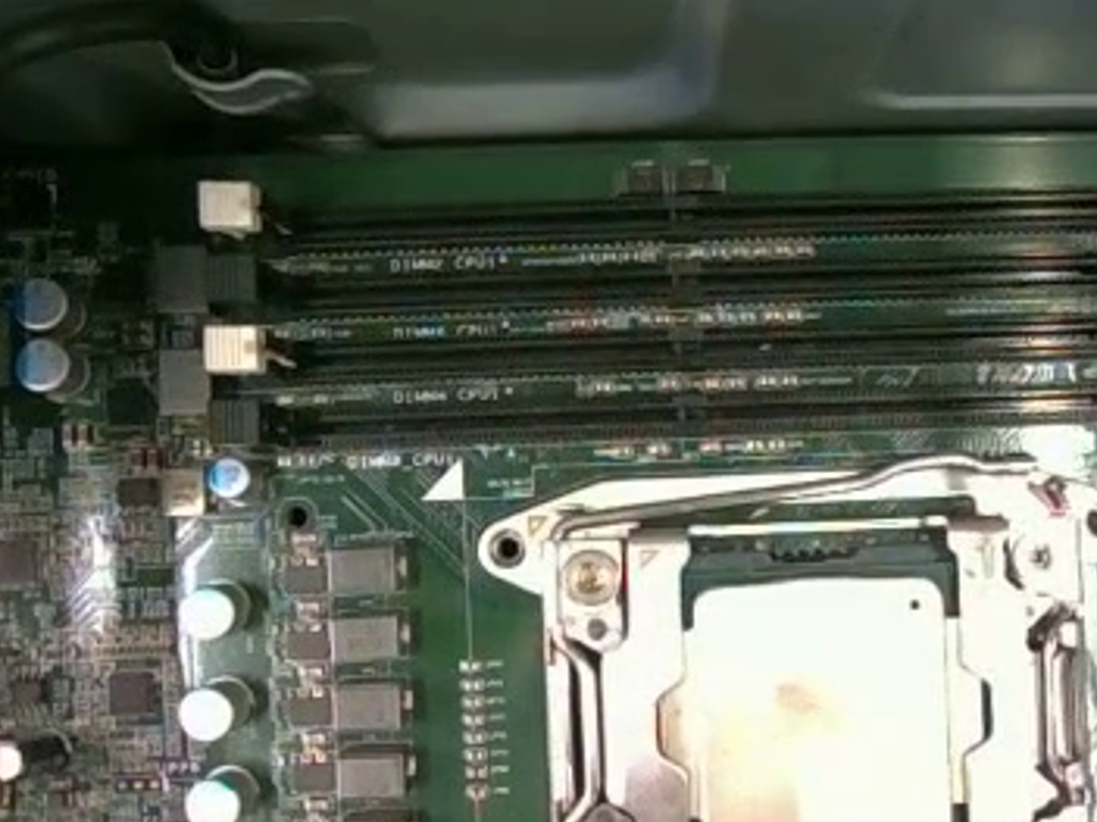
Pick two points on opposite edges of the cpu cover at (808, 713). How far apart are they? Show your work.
Actual size ≈ 8.4 cm
Edges: (548, 732), (1090, 694)
Size in pixels = √((1090 - 548)² + (732 - 694)²) = 543 px
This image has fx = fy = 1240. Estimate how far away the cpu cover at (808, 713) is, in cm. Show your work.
Distance from the camera = focal length × actual size / size in pixels = 1240 × 8.4 / 543 = 19.2 cm
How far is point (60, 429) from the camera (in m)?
0.189
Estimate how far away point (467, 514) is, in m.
0.192
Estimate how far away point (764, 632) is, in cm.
18.7
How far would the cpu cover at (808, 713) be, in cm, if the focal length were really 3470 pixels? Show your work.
Distance from the camera = focal length × actual size / size in pixels = 3470 × 8.4 / 543 = 53.7 cm
